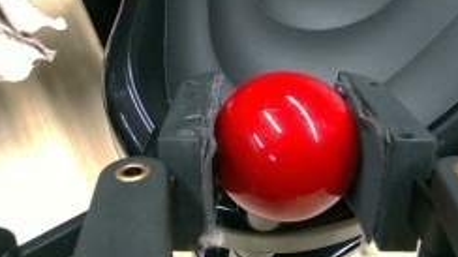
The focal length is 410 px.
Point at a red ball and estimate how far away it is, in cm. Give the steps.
Location: (288, 143)
Edge pixels: (287, 72), (287, 220)
Size in the image = 220 - 72 = 148 px
Actual size ≈ 3.1 cm
Distance from the camera = focal length * actual size / size in the image = 410 * 3.1 / 148 = 8.6 cm
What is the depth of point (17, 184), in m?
0.223
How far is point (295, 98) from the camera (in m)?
0.085
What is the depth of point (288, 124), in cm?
8.2
